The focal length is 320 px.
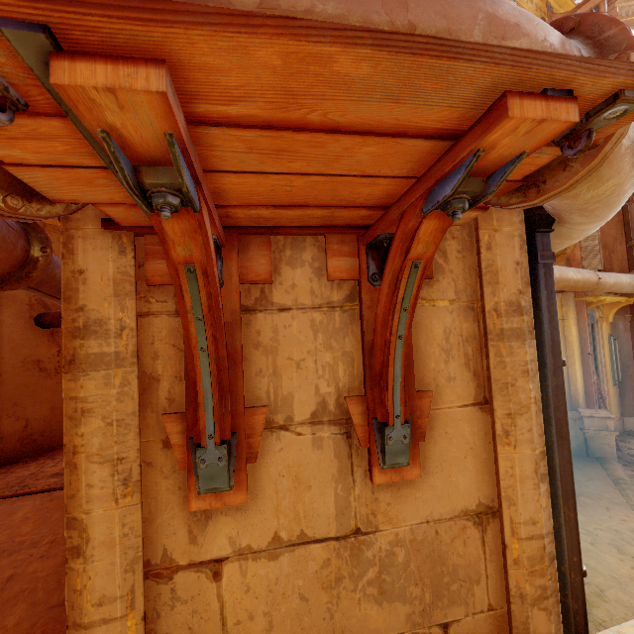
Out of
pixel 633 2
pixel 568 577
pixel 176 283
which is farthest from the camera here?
pixel 633 2

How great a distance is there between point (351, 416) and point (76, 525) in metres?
1.51

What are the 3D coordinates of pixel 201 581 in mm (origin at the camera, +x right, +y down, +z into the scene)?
(-636, 1460, 1746)

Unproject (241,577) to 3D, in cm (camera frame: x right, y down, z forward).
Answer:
(-43, 146, 178)

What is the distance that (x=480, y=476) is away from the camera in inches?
81.5

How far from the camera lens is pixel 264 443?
6.07 ft

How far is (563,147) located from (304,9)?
3.02ft

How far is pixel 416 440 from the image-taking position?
1.94 meters

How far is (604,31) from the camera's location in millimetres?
1173

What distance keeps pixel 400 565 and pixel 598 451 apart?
25.9 feet

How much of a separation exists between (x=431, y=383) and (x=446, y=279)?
695mm

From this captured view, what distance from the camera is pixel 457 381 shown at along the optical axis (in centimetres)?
208

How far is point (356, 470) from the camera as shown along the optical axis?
1.93m

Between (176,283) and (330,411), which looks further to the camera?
(330,411)

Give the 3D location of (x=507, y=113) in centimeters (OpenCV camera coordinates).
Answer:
(49, -52, 81)

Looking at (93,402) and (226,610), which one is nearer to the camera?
(93,402)

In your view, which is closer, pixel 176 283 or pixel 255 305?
pixel 176 283

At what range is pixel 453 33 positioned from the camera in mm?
901

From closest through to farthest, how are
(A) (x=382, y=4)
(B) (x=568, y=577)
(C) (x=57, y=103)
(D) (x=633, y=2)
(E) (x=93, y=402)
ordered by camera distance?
(C) (x=57, y=103)
(A) (x=382, y=4)
(E) (x=93, y=402)
(B) (x=568, y=577)
(D) (x=633, y=2)

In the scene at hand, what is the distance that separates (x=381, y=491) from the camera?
76.9 inches

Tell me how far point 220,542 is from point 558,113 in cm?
235

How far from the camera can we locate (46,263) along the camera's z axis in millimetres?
2885

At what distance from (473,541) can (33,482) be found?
9.78 metres
